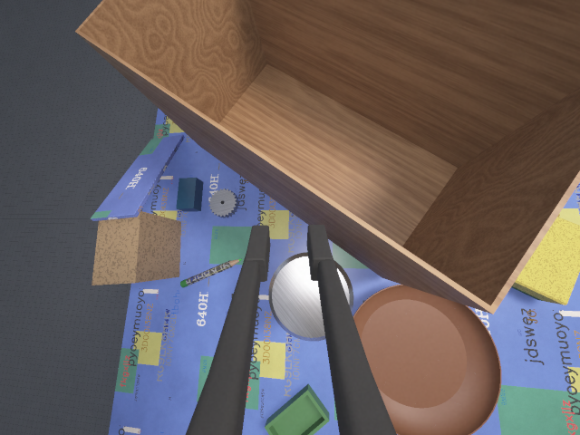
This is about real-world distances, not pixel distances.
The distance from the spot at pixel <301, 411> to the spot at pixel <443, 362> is 0.18 m.
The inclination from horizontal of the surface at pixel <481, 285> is 90°.
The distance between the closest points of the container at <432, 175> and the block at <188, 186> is 0.04 m.
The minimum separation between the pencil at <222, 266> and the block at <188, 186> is 0.09 m.
